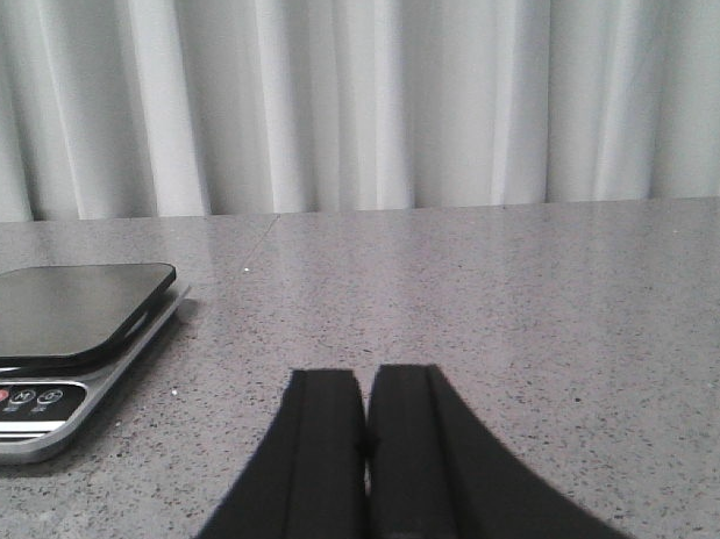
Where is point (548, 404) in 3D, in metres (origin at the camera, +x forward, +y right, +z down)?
(0.320, 0.104, 0.074)

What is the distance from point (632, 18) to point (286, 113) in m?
0.40

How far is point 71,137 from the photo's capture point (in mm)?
701

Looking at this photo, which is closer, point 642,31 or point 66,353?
point 66,353

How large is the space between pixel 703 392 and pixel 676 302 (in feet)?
0.41

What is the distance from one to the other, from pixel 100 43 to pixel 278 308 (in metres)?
0.46

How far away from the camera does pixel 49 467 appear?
0.28 metres

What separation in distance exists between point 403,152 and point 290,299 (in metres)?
0.31

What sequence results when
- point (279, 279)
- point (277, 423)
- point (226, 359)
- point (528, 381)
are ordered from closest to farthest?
point (277, 423)
point (528, 381)
point (226, 359)
point (279, 279)

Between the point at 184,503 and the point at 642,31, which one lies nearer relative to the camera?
the point at 184,503

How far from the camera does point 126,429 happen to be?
31.0 cm

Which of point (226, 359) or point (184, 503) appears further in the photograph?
point (226, 359)

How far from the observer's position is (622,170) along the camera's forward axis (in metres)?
0.70

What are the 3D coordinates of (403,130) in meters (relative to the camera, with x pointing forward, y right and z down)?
(0.694, 0.052, -0.169)

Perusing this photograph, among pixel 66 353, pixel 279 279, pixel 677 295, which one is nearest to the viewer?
pixel 66 353

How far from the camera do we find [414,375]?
0.10m

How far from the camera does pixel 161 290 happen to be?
0.40m

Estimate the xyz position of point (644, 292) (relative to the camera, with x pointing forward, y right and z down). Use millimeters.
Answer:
(456, 223, 18)

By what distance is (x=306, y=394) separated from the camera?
3.72 inches

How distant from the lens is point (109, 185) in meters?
0.74

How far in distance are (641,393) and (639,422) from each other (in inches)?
1.14

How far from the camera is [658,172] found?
0.71 metres

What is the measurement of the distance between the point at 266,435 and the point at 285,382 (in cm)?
27.1
